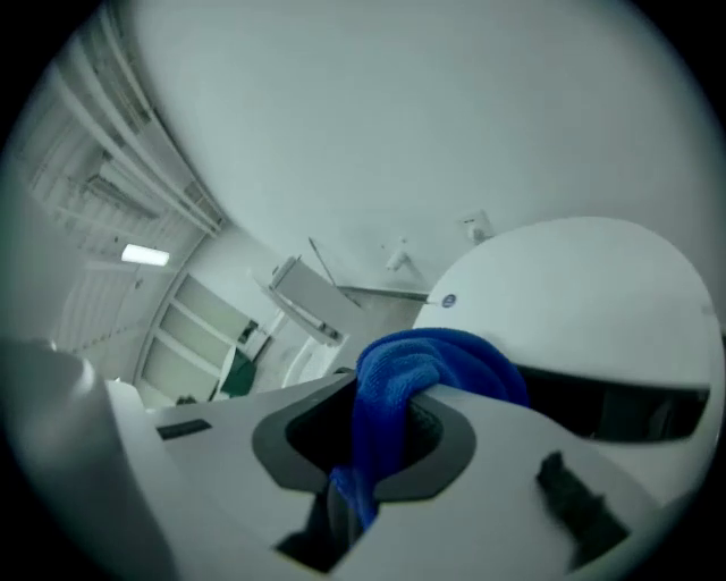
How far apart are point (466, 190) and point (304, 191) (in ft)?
2.24

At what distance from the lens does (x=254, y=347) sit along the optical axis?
340.5 centimetres

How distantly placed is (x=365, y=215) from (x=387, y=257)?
25.1cm

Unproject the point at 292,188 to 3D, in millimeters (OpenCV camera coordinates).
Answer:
(-368, -507, 734)

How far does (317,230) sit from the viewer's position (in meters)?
1.01

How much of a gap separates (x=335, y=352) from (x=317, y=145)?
0.71 metres

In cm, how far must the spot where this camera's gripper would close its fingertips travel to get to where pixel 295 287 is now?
46.7

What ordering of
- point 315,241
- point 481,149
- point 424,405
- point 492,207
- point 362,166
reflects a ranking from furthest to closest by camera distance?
point 315,241 > point 362,166 > point 492,207 > point 481,149 > point 424,405

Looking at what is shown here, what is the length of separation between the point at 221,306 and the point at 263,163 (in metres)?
3.83

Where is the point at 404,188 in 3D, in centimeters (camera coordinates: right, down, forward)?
(10.5, -28.2, 42.4)

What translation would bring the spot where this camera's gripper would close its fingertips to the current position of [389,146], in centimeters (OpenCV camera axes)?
(6.3, -39.8, 22.8)

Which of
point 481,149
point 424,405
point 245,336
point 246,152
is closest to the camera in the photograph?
point 424,405

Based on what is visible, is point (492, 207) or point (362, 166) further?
point (362, 166)

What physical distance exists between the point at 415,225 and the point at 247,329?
14.119 ft

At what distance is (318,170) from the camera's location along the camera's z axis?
543 mm

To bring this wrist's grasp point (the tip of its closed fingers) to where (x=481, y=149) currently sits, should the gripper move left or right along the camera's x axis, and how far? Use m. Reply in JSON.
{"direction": "right", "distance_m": 0.223}

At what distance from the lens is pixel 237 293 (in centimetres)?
321.1

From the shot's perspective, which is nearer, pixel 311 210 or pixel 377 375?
pixel 377 375

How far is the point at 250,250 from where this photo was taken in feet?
10.55

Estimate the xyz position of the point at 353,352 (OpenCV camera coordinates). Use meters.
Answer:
(-0.049, 0.233, 0.624)

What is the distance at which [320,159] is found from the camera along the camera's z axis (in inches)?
19.10

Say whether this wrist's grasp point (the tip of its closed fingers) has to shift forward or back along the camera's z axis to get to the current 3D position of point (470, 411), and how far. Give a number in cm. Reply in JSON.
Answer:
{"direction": "back", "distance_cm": 5.2}

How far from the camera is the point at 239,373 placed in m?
2.54

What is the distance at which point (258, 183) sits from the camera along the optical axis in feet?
2.80

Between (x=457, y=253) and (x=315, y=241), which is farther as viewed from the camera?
(x=315, y=241)

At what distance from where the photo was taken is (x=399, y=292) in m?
1.12

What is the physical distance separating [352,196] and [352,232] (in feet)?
0.76
